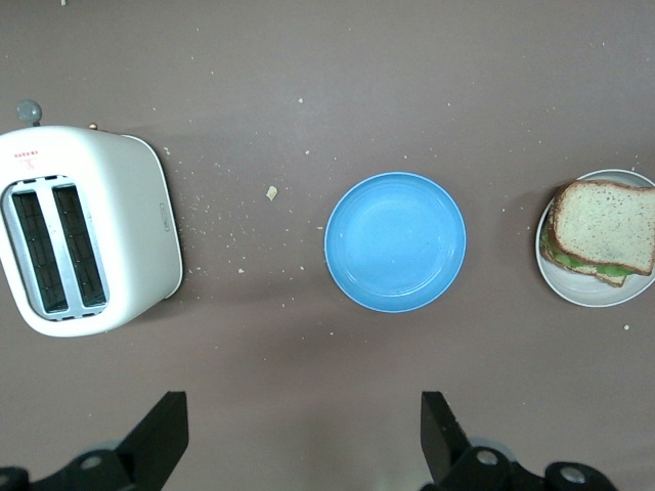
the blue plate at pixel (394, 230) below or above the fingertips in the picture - above
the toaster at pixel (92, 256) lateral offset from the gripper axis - 10 in to the left
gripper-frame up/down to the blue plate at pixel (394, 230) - 2 in up
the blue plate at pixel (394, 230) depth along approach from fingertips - 16 in
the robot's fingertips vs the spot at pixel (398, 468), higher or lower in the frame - higher
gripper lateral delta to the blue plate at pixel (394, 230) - 4 in to the right
